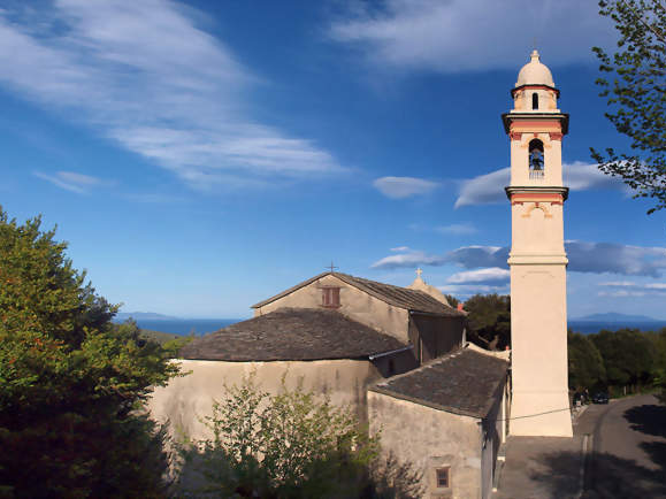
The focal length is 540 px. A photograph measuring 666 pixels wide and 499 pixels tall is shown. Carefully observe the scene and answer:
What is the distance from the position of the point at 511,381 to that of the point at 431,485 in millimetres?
13134

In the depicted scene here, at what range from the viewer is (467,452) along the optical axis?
16.2 meters

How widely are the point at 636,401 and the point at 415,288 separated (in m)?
20.3

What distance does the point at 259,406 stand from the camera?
57.1ft

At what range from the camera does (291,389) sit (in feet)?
57.7

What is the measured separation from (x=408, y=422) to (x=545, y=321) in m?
12.2

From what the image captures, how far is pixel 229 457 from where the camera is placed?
1103 centimetres

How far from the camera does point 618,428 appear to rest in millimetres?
29595

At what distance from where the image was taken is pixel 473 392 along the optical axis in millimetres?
18804

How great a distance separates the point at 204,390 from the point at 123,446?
4.54m

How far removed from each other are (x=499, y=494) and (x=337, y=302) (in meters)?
9.91

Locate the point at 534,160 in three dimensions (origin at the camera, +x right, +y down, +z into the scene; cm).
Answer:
(1023, -452, 2707)

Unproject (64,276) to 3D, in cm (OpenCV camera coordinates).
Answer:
(-891, 90, 1812)

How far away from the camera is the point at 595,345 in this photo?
47615mm

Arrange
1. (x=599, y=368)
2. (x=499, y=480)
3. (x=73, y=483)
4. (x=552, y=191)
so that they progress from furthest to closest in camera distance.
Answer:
(x=599, y=368), (x=552, y=191), (x=499, y=480), (x=73, y=483)

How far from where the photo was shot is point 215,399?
18.0 metres

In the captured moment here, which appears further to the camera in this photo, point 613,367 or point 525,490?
point 613,367

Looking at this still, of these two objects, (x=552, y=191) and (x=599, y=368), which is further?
(x=599, y=368)

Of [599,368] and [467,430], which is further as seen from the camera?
[599,368]

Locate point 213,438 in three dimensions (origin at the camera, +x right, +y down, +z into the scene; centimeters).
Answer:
(-396, 627, 1792)

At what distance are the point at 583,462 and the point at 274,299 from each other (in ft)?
48.2

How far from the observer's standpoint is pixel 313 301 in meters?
24.1

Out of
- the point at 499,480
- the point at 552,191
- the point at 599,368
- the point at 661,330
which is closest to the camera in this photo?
the point at 499,480
